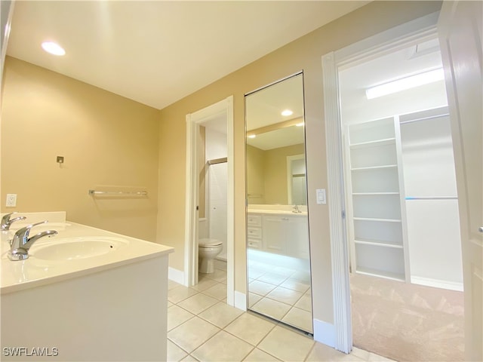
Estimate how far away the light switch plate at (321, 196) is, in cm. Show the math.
Edges: (320, 188), (321, 204)
Physical span ≈ 12.0 cm
Span in the image = √((321 - 320)² + (204 - 188)²) = 16 px
Focal length ≈ 200 px
Distance = focal length · physical span / span in the image = 200 · 12.0 / 16 = 150.0 cm
